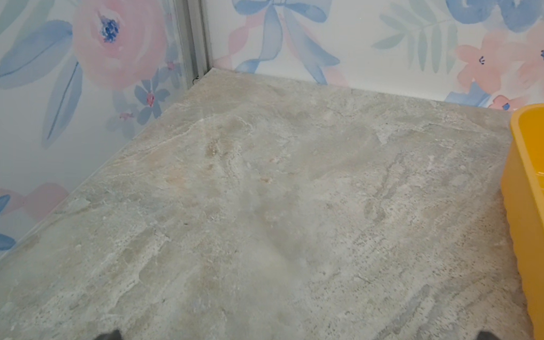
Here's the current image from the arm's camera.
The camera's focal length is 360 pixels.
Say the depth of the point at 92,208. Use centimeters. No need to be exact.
31cm
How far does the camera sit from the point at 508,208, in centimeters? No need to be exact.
27cm
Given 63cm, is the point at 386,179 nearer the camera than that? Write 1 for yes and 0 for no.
1
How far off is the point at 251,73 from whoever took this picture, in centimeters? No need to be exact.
50cm
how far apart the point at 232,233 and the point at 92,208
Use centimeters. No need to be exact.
12cm
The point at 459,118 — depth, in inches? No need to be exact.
16in
